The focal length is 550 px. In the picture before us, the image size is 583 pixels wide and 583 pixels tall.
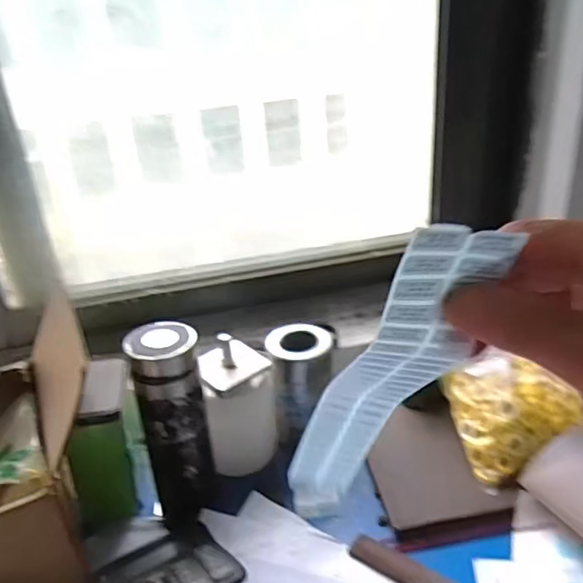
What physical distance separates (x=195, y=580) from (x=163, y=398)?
0.513ft

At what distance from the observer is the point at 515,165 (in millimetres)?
780

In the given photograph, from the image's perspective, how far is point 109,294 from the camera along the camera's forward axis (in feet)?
2.320

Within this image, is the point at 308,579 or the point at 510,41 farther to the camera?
the point at 510,41

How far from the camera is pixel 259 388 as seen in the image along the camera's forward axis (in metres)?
0.597

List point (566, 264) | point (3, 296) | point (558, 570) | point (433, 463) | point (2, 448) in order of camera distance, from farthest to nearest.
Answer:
point (3, 296)
point (433, 463)
point (2, 448)
point (558, 570)
point (566, 264)

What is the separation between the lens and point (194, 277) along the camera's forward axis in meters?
0.755

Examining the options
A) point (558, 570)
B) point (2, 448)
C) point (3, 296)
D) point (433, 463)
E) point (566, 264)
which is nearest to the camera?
point (566, 264)

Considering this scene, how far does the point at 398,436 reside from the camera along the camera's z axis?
621 mm

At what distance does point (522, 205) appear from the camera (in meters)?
0.768

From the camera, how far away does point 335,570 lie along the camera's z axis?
1.630 ft

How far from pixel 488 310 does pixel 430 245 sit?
3.6 centimetres

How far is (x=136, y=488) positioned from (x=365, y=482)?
24.0 centimetres

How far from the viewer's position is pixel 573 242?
197mm

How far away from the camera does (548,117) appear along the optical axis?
0.699m

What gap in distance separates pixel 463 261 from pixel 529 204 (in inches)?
24.35

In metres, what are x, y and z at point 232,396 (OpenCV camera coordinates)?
(-0.062, 0.109, 0.579)

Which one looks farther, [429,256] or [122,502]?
[122,502]

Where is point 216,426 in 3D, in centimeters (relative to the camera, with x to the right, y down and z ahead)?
(-7.7, 14.0, 57.4)

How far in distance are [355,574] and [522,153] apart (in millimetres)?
575

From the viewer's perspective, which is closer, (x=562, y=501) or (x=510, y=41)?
(x=562, y=501)

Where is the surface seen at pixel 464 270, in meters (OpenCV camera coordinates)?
(0.065, -0.008, 0.210)
